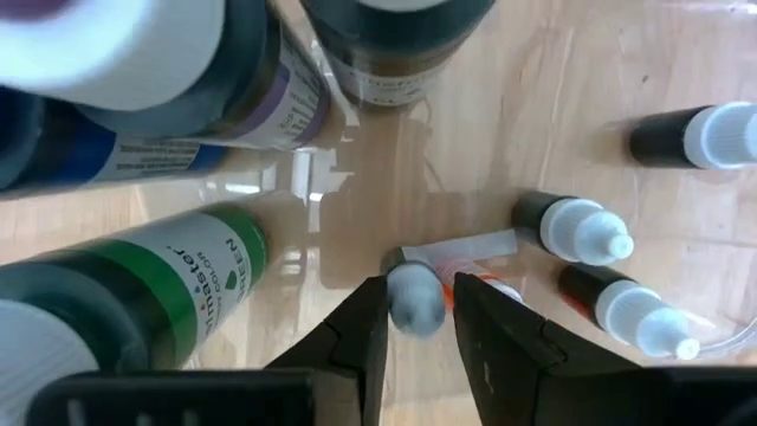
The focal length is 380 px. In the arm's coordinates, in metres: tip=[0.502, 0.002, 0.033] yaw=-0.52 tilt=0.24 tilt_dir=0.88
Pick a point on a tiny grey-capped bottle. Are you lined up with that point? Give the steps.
Tiny grey-capped bottle: at (413, 299)
Spot straight below the gripper: (417, 283)
Offset right in the image ≈ -0.002 m
Offset up in the image ≈ 0.000 m
Image right, in the arm's axes = (cos(yaw), sin(yaw)) = (cos(-0.52), sin(-0.52)) = (0.868, -0.497)
Image up, in the arm's axes = (-sin(yaw), cos(yaw)) = (0.497, 0.868)
Move = offset right × image right + offset up × image up = -0.002 × (0.868, -0.497) + 0.000 × (0.497, 0.868) = (-0.002, 0.001) m
Goal = tip + move = (0.502, 0.002) + (-0.002, 0.001) = (0.500, 0.003) m
Length of the move = √((-0.002)² + 0.001²) = 0.002 m
Lined up (within 0.02 m)? 0.002 < 0.02, so yes
